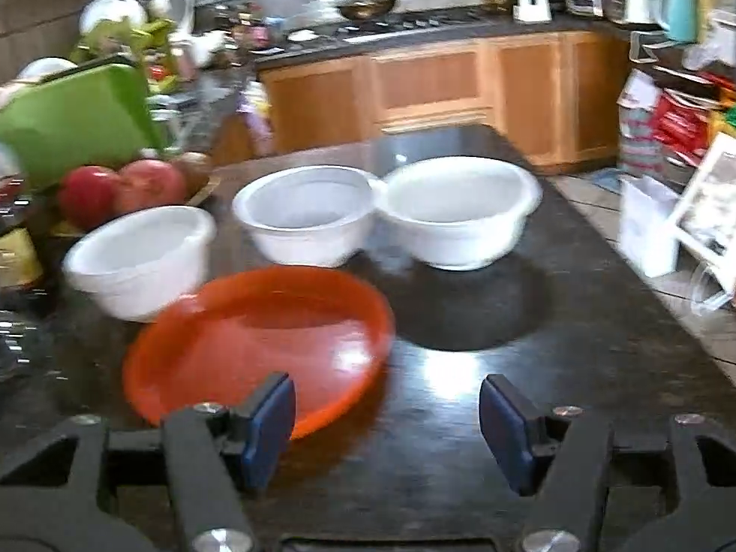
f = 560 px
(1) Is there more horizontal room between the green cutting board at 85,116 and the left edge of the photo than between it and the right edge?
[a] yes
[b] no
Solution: b
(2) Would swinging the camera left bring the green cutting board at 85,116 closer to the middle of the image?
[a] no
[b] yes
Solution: b
